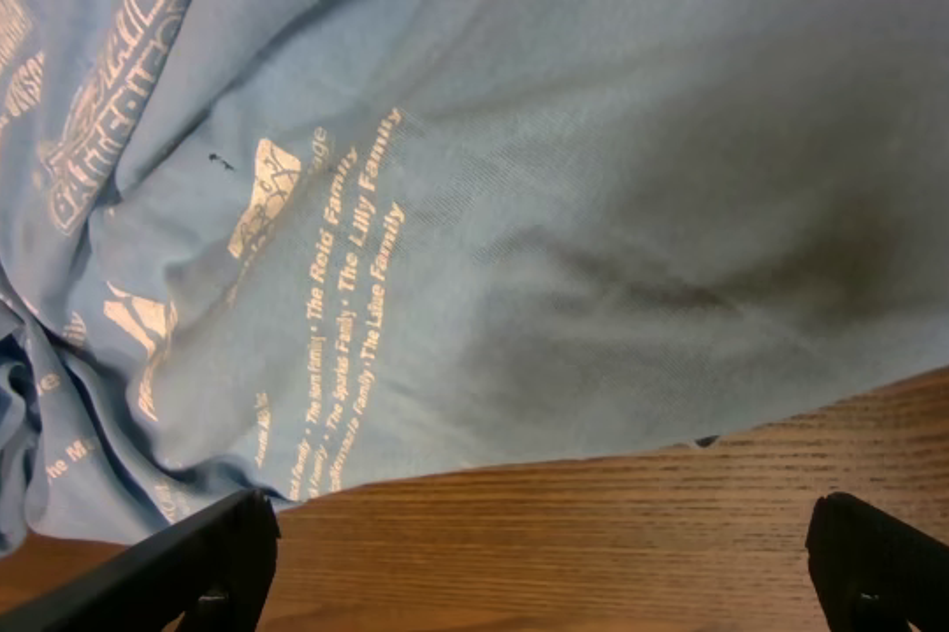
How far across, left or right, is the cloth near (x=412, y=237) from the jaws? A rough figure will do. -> 35 millimetres left
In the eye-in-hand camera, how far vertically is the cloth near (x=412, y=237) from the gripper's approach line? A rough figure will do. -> 26 millimetres up
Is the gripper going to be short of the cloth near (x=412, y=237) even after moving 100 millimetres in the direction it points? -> no
